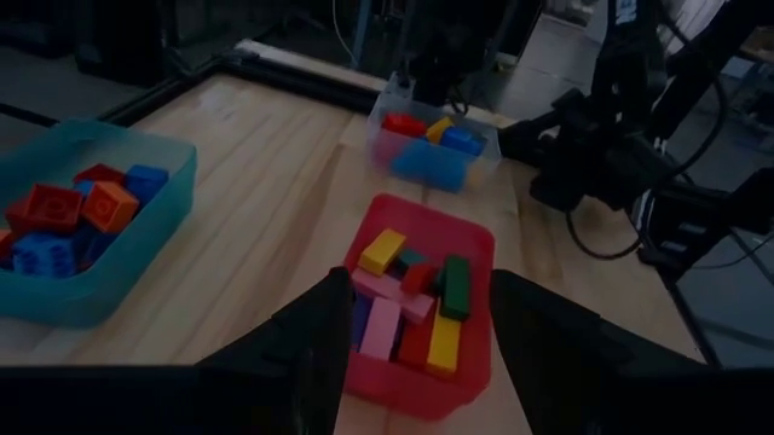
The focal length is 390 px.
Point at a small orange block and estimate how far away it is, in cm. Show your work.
Pixel: (111, 204)
Endpoints: (99, 228), (120, 186)
Apparent span = √((120 - 99)² + (228 - 186)²) = 47 px
Actual span ≈ 3.9 cm
Distance = focal length · actual span / apparent span = 390 · 3.9 / 47 = 32.4 cm
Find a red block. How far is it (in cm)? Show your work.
Pixel: (399, 122)
Endpoints: (384, 119), (425, 130)
Apparent span = √((425 - 384)² + (130 - 119)²) = 42 px
Actual span ≈ 6.1 cm
Distance = focal length · actual span / apparent span = 390 · 6.1 / 42 = 56.6 cm
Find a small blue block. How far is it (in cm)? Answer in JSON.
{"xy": [85, 185], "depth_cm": 35.0}
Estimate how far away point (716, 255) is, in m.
2.33
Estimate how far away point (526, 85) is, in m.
3.69
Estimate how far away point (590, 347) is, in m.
0.06
